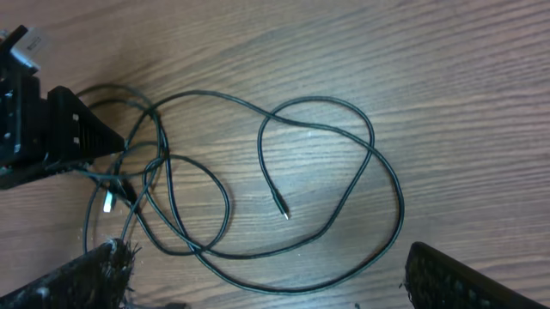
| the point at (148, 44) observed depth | 36.3 centimetres |
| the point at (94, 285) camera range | 7.7 centimetres |
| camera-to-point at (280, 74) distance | 32.5 centimetres |
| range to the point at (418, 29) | 29.7 centimetres |
